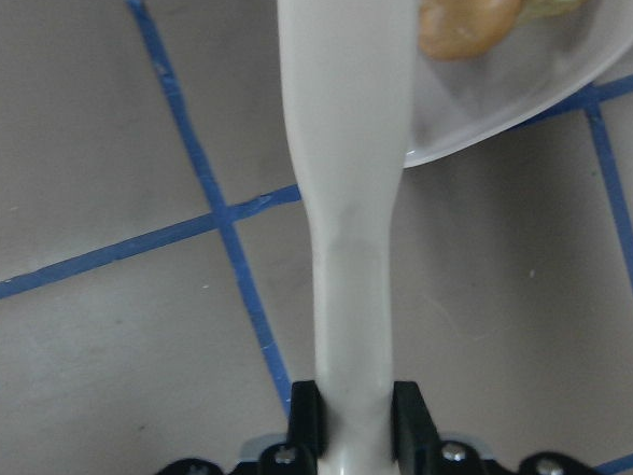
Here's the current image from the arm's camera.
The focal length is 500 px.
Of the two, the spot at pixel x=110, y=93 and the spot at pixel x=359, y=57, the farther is the spot at pixel x=110, y=93.
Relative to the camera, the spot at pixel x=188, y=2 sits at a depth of 28.5 cm.
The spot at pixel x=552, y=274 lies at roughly 31.7 cm from the camera.
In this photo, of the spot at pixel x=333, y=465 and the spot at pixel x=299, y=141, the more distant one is the spot at pixel x=299, y=141.
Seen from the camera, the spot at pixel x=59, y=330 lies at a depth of 30.3 cm.
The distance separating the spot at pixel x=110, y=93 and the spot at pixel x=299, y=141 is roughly 19.4 cm.
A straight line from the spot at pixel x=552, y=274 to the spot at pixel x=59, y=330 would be 30.8 cm long.
